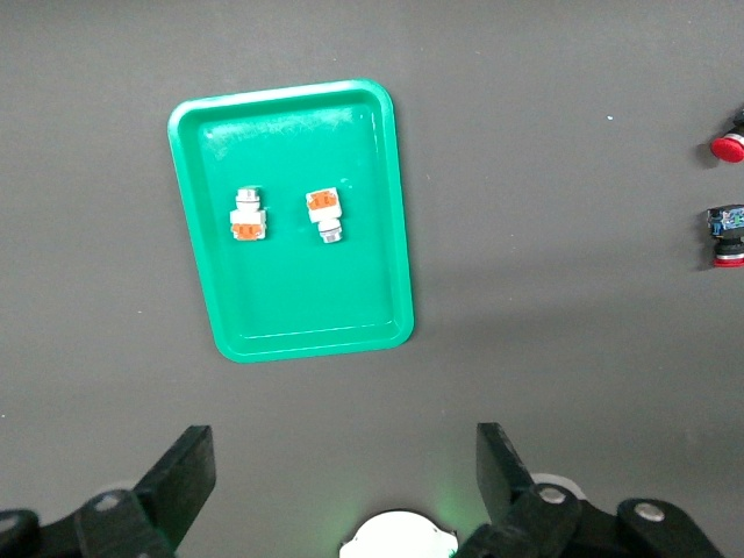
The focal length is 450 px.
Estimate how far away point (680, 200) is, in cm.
56.7
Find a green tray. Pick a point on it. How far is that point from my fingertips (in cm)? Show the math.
Where the fingertips would meet: at (347, 454), depth ~ 16.4 cm
Green tray: at (287, 295), depth ~ 60.4 cm
Ahead = object depth - fingertip depth = 60.4 - 16.4 = 44.0 cm
Right of the fingertips ~ -10.7 cm
Down from the fingertips ~ -4.6 cm
Total distance = sqrt(ahead**2 + right**2 + down**2) = sqrt(44.0**2 + (-10.7)**2 + (-4.6)**2) = 45.5 cm
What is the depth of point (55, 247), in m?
0.588
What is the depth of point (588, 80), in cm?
53.0
